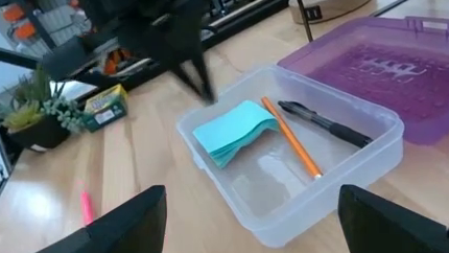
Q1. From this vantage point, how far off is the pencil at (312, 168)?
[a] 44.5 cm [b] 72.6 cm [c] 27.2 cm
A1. c

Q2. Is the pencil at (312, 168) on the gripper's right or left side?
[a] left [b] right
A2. b

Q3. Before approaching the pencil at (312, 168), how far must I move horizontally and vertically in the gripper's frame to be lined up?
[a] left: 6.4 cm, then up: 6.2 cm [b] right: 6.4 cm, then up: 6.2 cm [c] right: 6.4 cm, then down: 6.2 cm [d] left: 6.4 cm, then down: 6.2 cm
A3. c

